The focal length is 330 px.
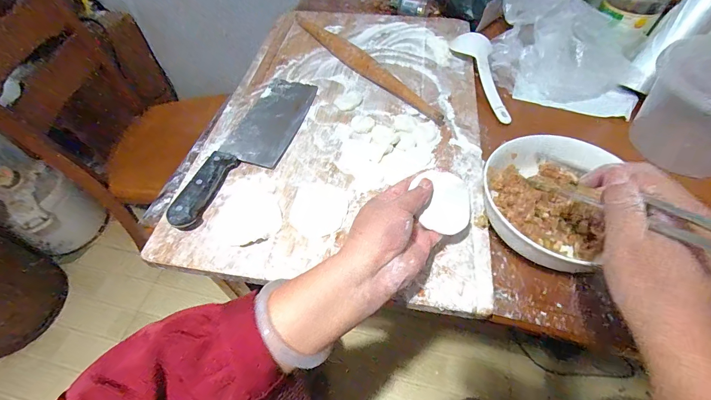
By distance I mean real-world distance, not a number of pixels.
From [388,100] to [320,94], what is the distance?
115mm

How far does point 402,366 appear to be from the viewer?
106.9 cm

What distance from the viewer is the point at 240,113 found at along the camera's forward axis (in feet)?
1.714

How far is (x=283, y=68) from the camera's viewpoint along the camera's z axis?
593 mm

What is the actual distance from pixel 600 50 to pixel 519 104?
0.144m

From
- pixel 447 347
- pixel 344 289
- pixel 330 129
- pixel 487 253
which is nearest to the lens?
pixel 344 289

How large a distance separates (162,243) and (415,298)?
0.297m

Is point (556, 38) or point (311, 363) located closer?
point (311, 363)

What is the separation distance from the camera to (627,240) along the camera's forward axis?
24.2cm

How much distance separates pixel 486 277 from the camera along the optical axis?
1.175ft

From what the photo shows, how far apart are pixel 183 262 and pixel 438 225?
0.284m

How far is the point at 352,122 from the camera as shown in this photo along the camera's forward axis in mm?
493

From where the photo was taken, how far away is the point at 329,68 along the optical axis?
1.941ft

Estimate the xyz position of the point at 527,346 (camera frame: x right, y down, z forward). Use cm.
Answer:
(52.6, 44.9, 104.5)

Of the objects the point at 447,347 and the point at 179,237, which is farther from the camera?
the point at 447,347

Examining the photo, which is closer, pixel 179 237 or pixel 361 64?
pixel 179 237

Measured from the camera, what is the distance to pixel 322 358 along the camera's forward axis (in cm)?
27.1

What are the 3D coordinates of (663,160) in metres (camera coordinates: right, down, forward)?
(0.418, -0.055, 0.463)

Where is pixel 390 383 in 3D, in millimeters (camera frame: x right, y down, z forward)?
(108, 570, 1044)

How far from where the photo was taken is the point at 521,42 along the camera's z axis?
609 mm

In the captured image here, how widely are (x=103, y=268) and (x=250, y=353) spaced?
1.258m

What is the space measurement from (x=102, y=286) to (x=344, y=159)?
1226 mm

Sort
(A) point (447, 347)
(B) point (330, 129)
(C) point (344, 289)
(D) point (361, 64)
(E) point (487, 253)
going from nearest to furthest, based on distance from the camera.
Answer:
1. (C) point (344, 289)
2. (E) point (487, 253)
3. (B) point (330, 129)
4. (D) point (361, 64)
5. (A) point (447, 347)
